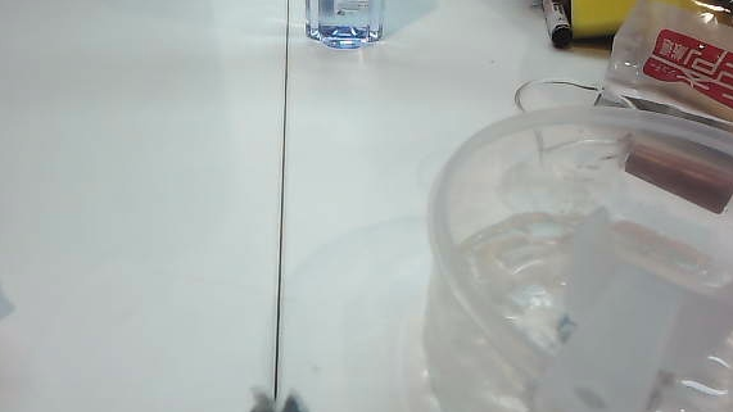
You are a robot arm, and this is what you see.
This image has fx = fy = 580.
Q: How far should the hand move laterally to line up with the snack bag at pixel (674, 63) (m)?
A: 0.204 m right, roughly.
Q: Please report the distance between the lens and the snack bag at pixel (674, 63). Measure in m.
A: That's 0.346 m.
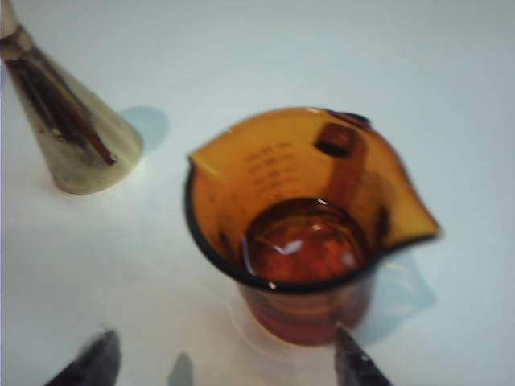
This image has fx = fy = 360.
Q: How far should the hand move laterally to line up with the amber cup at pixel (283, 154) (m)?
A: 0.015 m right, roughly.
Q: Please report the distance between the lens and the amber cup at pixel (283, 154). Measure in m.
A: That's 0.127 m.
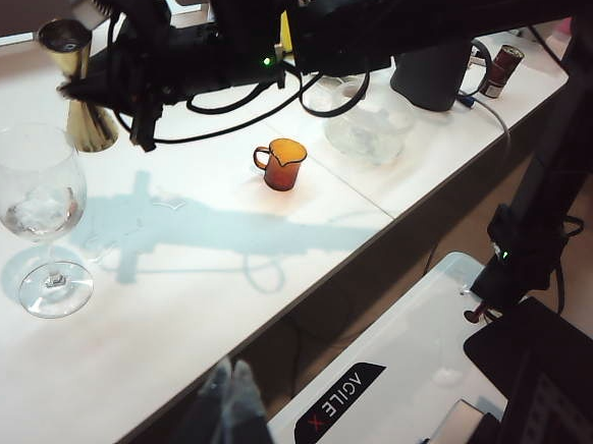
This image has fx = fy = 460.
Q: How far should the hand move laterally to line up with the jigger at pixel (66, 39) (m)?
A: 0.163 m left, roughly.
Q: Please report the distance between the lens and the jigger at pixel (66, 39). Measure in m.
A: That's 0.378 m.
